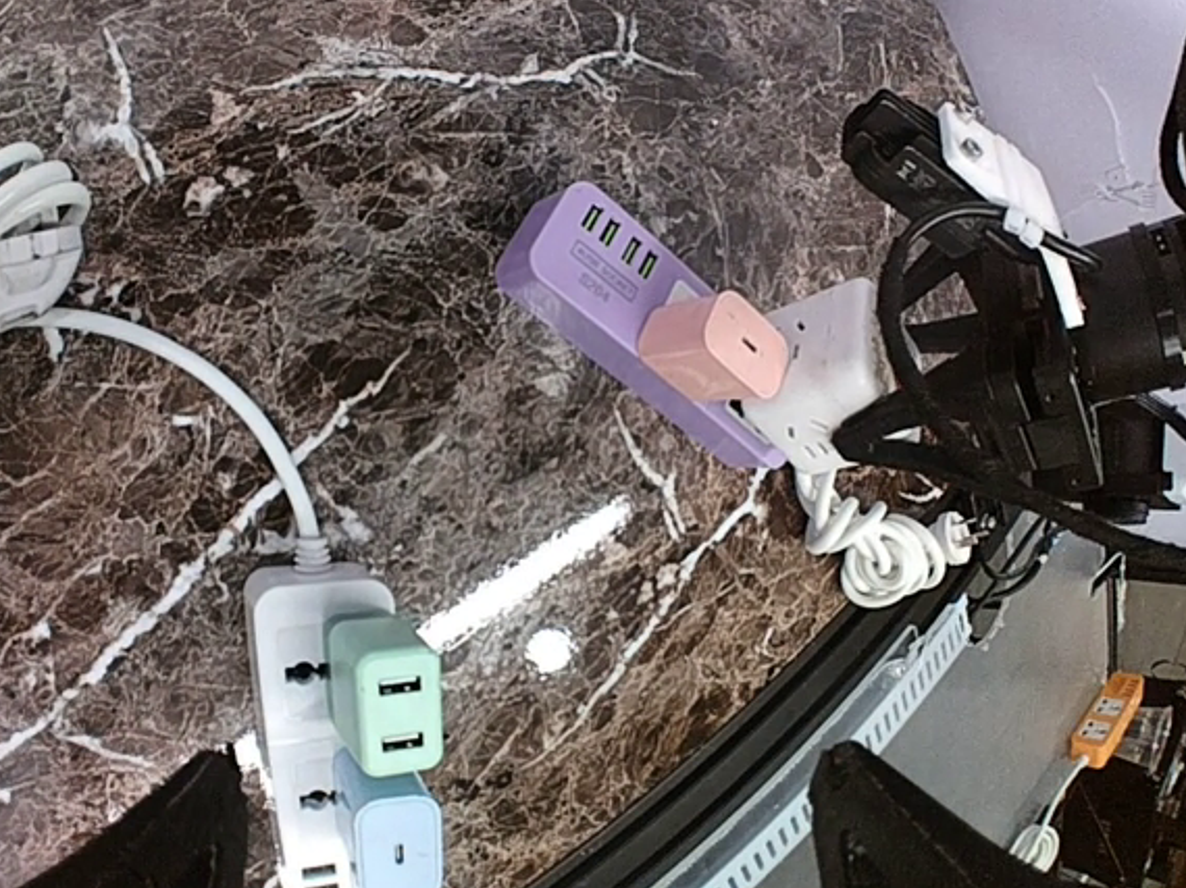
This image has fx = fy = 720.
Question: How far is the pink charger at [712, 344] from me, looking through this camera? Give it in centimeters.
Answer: About 24.7 centimeters from the camera.

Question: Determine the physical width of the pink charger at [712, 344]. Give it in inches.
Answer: I'd say 2.2 inches.

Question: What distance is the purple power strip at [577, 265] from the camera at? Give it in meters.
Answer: Roughly 0.270 meters from the viewpoint.

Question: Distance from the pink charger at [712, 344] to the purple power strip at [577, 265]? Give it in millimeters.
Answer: Looks like 61 millimeters.

